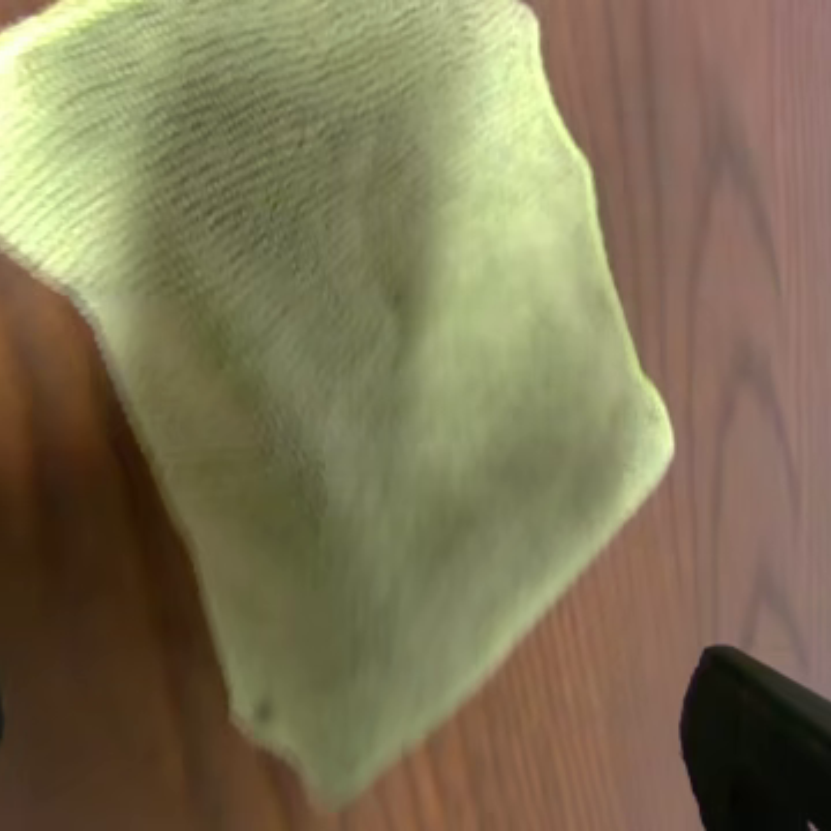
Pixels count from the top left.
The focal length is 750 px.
Estimate the straight-line distance from the gripper tips to the small light-green terry cloth located at [278, 171]. Approx. 10.6 cm
